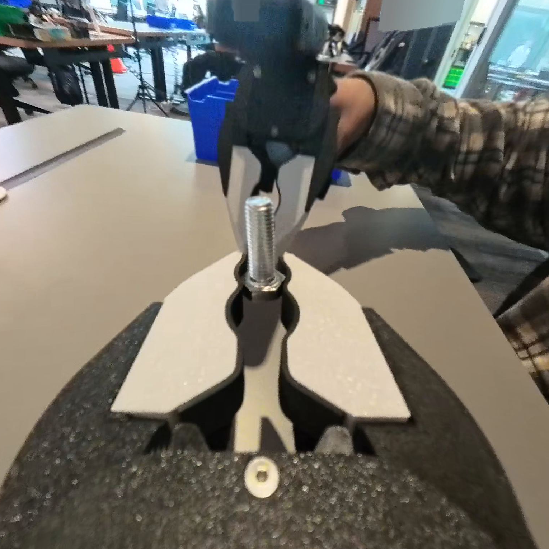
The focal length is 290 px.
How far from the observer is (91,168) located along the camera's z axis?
43.6 cm

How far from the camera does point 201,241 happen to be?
0.331 m

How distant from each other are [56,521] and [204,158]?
0.554 m

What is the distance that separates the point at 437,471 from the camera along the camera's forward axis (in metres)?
0.055

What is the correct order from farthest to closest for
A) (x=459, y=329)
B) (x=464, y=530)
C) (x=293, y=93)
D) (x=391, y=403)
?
(x=459, y=329) > (x=293, y=93) > (x=391, y=403) > (x=464, y=530)

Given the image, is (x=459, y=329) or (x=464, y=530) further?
(x=459, y=329)

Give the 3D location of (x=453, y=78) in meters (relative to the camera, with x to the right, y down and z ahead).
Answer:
(2.470, -2.730, 4.175)

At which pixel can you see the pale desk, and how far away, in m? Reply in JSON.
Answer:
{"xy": [69, 232], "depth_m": 0.310}

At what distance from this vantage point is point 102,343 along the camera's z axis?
214mm

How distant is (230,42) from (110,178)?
1.155ft

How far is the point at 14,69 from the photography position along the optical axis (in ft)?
7.060

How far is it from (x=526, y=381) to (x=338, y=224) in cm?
25.7

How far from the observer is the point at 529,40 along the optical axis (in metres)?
3.108

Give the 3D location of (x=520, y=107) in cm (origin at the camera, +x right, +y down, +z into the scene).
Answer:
(27.2, -18.6, 33.6)

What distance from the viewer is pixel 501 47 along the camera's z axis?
3283 millimetres

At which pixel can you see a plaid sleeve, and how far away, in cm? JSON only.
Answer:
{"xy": [479, 157], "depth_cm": 34.0}

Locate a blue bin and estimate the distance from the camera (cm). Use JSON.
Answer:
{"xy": [209, 120], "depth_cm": 47.7}

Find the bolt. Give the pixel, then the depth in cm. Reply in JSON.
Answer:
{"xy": [257, 232], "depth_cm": 9.9}

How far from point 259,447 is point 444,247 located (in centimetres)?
35.9

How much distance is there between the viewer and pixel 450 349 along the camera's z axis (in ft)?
0.858
